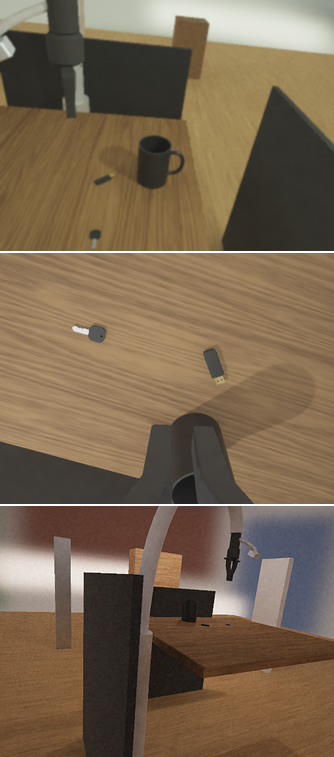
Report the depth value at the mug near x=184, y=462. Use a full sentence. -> In this image, the depth of the mug near x=184, y=462 is roughly 0.324 m.
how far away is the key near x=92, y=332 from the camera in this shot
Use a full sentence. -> The photo places the key near x=92, y=332 at a depth of 0.336 m.
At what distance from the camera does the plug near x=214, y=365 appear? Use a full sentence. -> The plug near x=214, y=365 sits 0.355 m from the camera.
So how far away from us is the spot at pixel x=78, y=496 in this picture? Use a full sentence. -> In camera coordinates, the spot at pixel x=78, y=496 has a depth of 0.702 m.
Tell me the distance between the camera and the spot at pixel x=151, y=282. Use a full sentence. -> The z-distance from the camera to the spot at pixel x=151, y=282 is 0.310 m.
